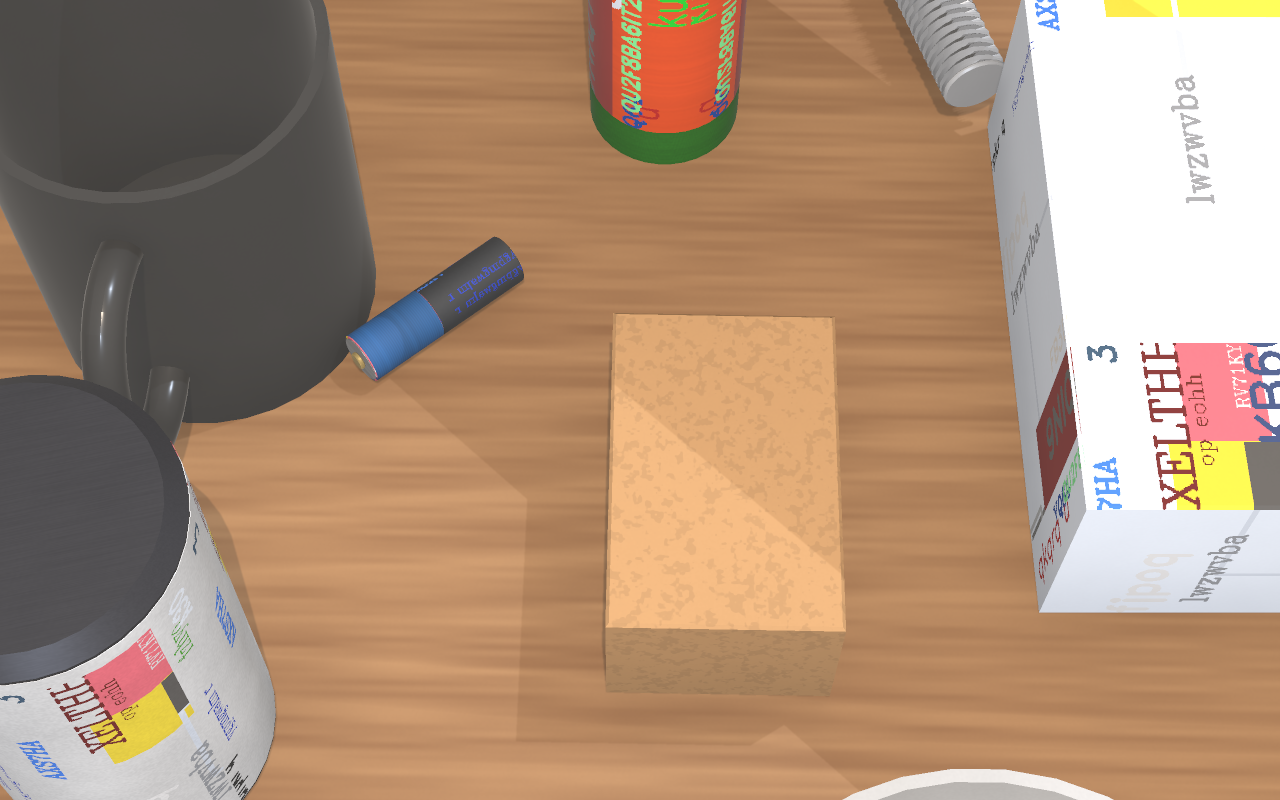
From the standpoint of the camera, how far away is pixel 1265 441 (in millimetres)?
470

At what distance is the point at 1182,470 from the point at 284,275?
0.715 feet

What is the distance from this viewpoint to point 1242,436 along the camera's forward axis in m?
0.47

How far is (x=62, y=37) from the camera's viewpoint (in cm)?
51.1

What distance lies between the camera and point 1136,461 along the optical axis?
467 mm

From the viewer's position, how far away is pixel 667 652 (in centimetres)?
47.9

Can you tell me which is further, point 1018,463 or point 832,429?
point 1018,463

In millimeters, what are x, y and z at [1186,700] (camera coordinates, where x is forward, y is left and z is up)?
(504, -135, -74)

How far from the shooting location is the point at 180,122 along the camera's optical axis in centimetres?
56.0

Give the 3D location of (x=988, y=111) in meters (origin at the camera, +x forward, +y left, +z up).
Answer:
(0.590, -0.101, 0.084)

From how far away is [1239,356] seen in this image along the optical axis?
480mm

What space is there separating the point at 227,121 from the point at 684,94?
0.13 meters

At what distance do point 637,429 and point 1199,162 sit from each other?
0.511ft

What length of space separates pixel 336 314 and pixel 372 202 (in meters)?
0.06

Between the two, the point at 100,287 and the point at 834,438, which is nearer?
the point at 100,287

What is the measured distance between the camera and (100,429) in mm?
400

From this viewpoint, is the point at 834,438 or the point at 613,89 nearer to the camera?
the point at 834,438

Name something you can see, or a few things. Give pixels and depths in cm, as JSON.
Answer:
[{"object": "box", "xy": [724, 506], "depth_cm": 48.0}]
